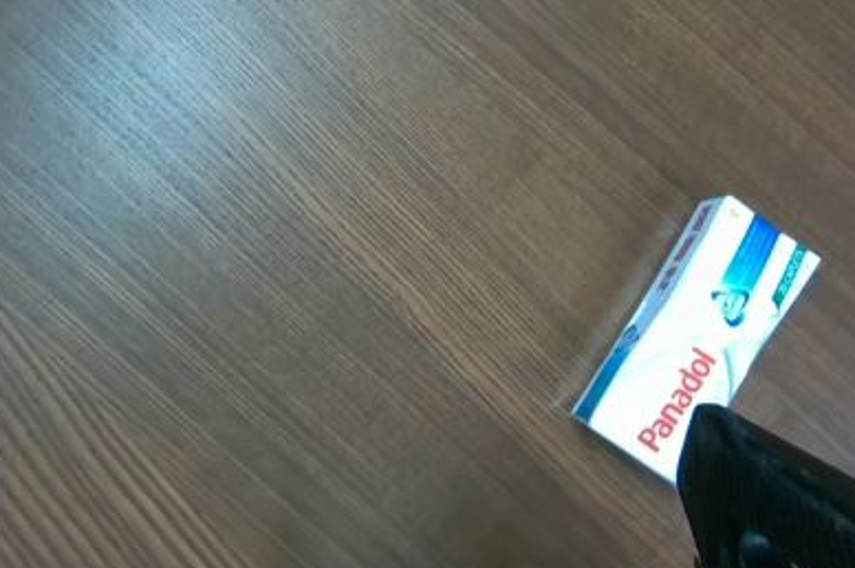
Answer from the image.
how big is the white Panadol box at pixel [732, 276] lengthwise
11.9 centimetres

